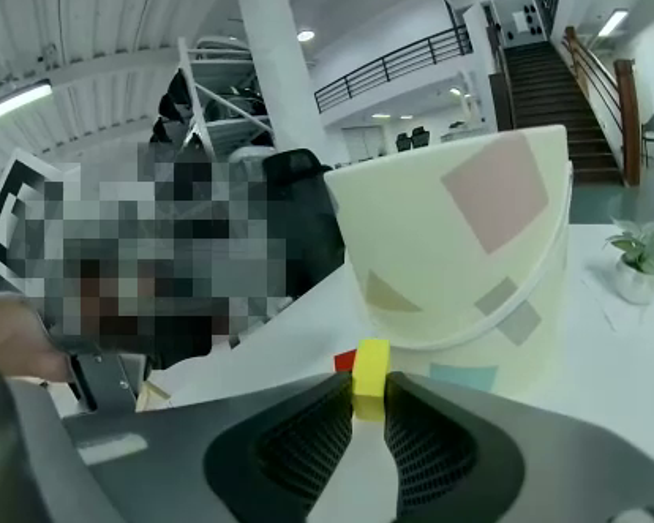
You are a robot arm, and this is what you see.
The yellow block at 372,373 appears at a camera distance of 10 cm.
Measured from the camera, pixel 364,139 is 594 cm away.
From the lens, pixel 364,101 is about 559 cm away.
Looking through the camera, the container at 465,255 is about 10 cm away.
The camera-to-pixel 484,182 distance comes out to 8 cm.
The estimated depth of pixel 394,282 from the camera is 13 cm.
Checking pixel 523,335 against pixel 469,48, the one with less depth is pixel 523,335.
